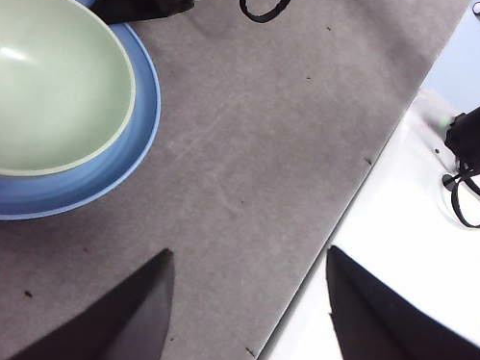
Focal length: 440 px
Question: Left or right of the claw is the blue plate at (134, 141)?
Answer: left

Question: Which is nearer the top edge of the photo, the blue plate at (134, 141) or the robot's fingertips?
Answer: The blue plate at (134, 141)

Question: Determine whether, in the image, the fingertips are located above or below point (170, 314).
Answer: Above

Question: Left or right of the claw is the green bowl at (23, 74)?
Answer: left

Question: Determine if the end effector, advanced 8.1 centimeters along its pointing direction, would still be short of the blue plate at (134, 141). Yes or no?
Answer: Yes

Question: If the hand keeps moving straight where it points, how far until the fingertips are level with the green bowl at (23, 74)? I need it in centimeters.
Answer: 20.2

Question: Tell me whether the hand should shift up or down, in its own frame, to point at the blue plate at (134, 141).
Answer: down

